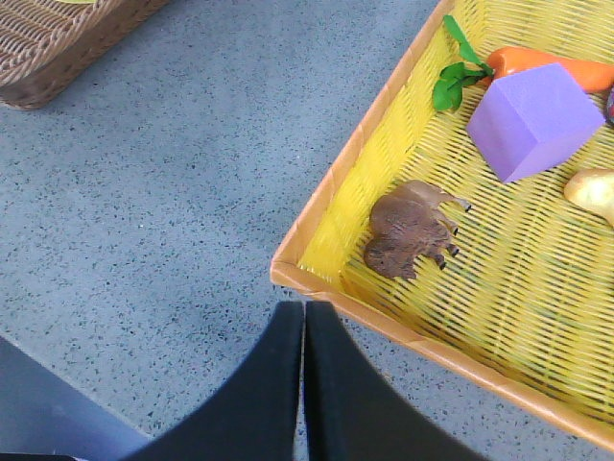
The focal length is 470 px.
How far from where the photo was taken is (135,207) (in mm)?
350

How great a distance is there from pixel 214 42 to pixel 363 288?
0.896 ft

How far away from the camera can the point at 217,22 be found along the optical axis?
453 mm

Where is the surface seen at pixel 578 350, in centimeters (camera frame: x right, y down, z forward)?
(17.8, 8.4, 30.8)

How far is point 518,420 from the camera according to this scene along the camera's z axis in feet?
0.958

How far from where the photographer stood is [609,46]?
43.8 cm

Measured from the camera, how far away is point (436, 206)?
334mm

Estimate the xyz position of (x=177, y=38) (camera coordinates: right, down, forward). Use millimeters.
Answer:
(-116, -166, 437)

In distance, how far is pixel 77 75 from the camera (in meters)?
0.403

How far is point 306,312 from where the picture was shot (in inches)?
4.14

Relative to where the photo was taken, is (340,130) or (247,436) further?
(340,130)

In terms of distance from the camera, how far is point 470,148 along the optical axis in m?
0.392

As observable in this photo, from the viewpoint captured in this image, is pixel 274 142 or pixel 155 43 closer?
pixel 274 142

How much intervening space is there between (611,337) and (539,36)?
0.928 feet

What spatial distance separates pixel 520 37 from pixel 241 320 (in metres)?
0.369

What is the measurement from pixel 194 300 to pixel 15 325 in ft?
0.367

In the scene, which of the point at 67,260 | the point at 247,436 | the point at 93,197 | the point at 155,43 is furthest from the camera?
the point at 155,43

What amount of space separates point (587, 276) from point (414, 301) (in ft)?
0.426

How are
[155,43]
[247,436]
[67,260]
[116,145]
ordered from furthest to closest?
[155,43]
[116,145]
[67,260]
[247,436]

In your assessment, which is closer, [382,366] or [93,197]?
[382,366]

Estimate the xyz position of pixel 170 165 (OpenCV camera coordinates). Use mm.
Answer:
(-104, -42, 370)

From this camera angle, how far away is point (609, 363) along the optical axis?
1.002 ft

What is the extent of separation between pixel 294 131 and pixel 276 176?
0.048 metres
